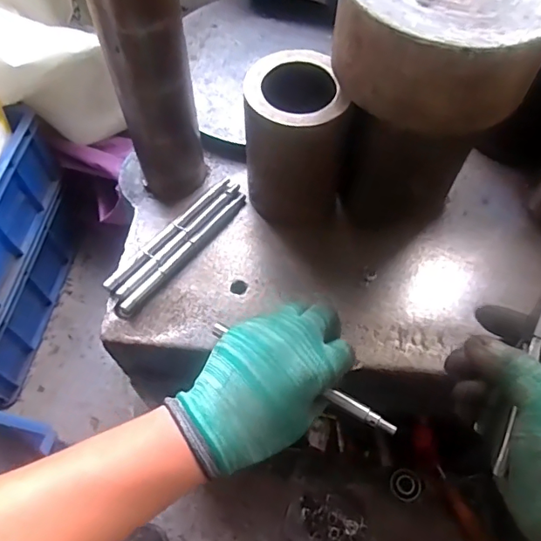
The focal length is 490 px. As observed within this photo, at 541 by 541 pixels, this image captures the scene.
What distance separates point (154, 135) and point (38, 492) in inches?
11.44

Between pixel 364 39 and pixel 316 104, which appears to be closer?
pixel 364 39

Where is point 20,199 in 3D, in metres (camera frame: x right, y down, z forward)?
(-0.396, -0.113, 0.772)

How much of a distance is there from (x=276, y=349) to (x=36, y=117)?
2.131ft

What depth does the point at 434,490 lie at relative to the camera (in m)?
0.743

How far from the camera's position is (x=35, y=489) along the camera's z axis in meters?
0.303

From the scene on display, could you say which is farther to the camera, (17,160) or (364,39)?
(17,160)

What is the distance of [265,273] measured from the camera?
0.457 metres

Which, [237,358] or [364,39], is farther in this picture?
[237,358]

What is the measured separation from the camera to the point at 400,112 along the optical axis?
0.342 meters

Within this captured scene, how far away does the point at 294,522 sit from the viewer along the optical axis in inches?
27.32

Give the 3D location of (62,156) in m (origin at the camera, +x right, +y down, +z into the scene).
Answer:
(-0.362, -0.198, 0.848)

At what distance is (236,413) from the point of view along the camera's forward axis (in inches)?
13.53

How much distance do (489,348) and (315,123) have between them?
0.204m

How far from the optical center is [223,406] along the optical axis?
1.141 ft

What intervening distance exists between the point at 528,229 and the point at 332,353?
27.2cm

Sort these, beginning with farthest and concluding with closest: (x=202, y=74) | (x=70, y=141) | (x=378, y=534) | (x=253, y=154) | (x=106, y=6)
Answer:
1. (x=70, y=141)
2. (x=378, y=534)
3. (x=202, y=74)
4. (x=253, y=154)
5. (x=106, y=6)

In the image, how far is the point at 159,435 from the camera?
1.098ft

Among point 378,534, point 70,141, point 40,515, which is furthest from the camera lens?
point 70,141

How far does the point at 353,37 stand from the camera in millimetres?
327

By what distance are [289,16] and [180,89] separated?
28.0cm

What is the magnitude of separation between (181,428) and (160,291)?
146mm

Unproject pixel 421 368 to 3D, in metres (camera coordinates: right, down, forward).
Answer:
(0.129, 0.084, 0.417)
